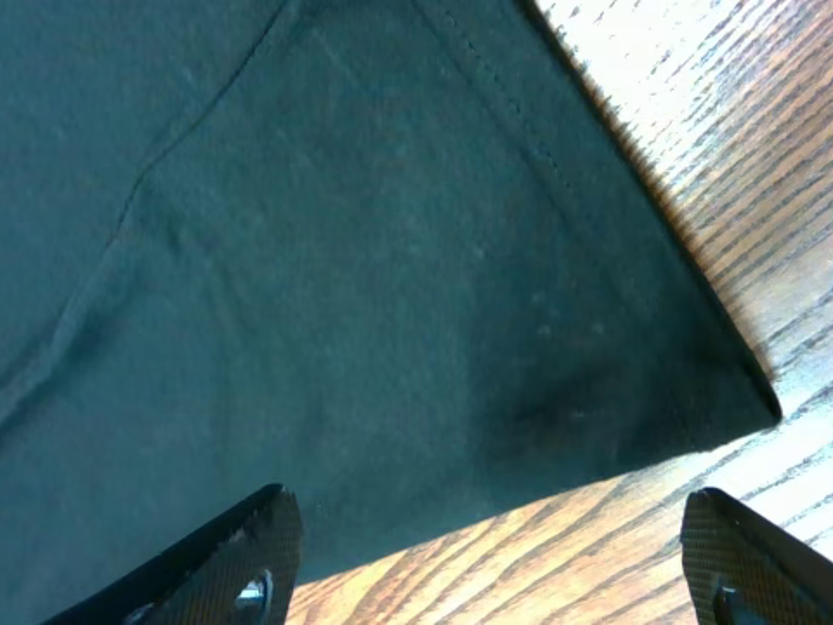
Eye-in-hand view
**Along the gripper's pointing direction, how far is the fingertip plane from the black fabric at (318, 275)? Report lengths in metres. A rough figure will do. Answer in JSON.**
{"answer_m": 0.08}

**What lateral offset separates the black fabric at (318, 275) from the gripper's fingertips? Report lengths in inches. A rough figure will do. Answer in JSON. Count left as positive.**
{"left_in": 2}

